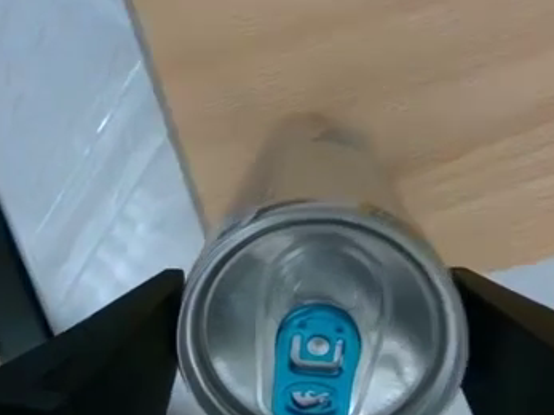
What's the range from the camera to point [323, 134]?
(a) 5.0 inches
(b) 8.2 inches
b
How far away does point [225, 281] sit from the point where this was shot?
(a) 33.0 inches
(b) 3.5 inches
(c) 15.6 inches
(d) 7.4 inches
b
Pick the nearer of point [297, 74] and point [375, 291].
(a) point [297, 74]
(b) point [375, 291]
b
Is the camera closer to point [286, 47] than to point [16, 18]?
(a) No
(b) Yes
b
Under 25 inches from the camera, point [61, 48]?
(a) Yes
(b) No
a
